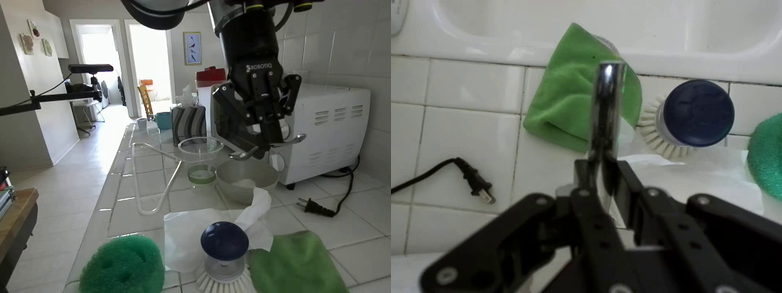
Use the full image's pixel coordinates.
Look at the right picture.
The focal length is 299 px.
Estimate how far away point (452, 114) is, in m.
0.341
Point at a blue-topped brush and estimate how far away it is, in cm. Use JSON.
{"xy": [698, 112], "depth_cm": 25.1}
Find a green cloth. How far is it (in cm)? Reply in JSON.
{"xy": [568, 101], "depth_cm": 31.3}
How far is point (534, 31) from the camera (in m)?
0.546
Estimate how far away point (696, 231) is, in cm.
9.5
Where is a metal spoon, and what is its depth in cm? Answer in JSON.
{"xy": [607, 105], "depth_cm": 16.9}
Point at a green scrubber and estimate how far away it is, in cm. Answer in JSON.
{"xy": [781, 156], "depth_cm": 28.1}
